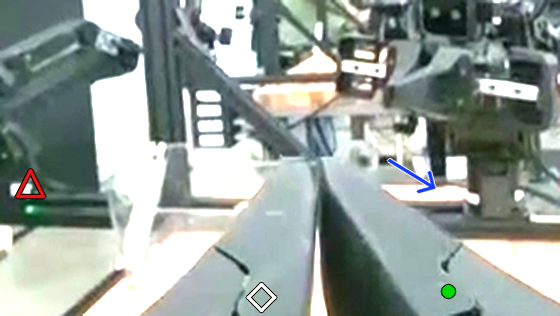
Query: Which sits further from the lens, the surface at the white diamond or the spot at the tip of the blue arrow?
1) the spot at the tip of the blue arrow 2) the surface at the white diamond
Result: 1) the spot at the tip of the blue arrow
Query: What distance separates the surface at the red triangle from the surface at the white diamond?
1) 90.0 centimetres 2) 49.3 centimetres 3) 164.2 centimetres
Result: 1) 90.0 centimetres
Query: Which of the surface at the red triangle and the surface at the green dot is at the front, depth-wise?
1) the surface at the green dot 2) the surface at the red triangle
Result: 1) the surface at the green dot
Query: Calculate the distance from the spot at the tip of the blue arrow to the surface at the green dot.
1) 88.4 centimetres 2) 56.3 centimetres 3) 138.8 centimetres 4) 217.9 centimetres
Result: 1) 88.4 centimetres
